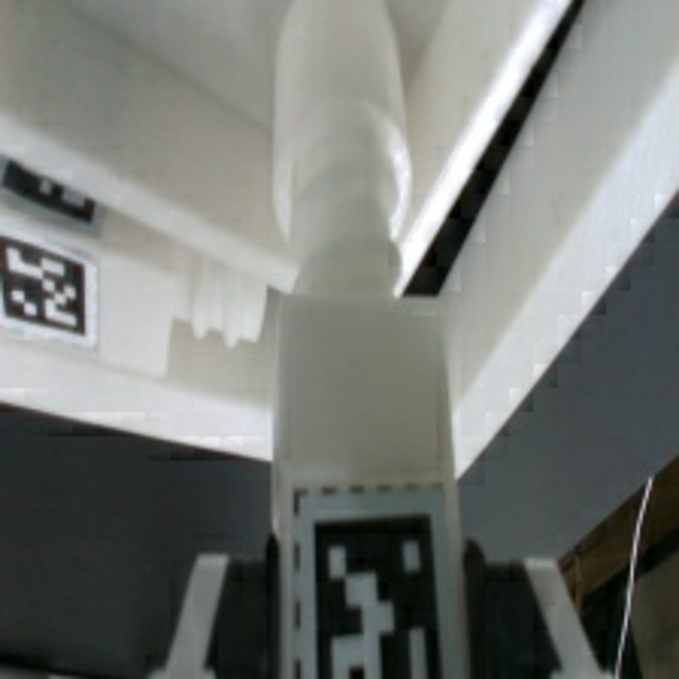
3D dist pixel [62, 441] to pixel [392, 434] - 7.5 in
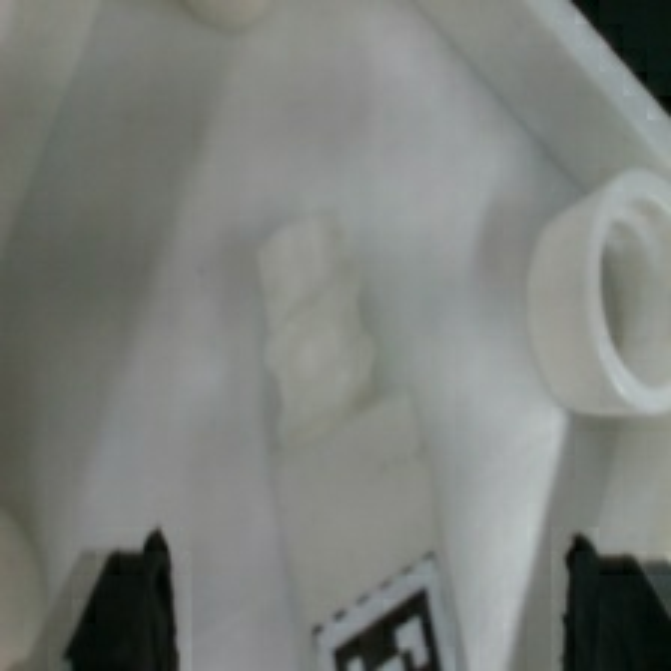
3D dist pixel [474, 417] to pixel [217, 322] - 2.8 in
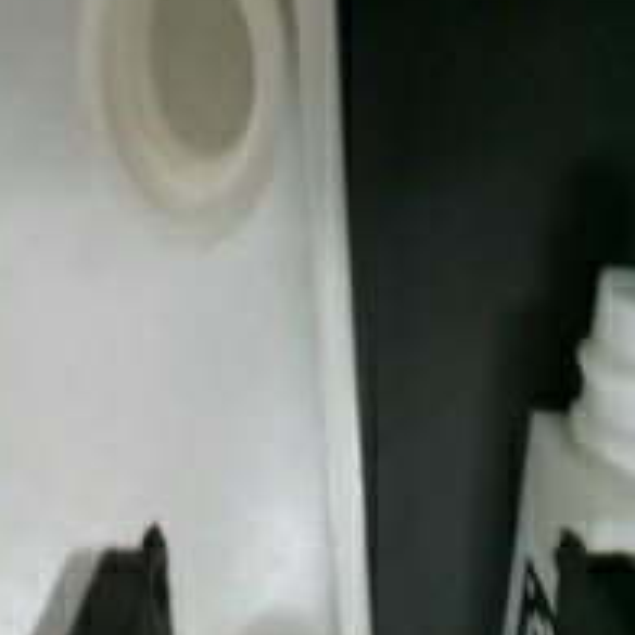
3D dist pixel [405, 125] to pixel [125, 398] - 2.7 in
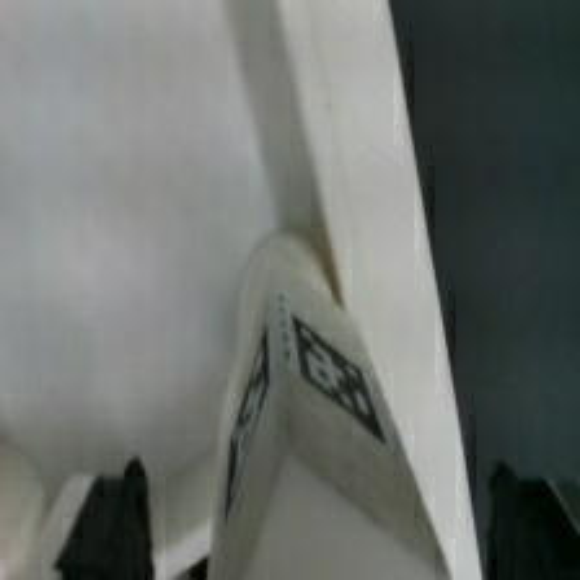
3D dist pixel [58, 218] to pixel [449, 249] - 5.5 in
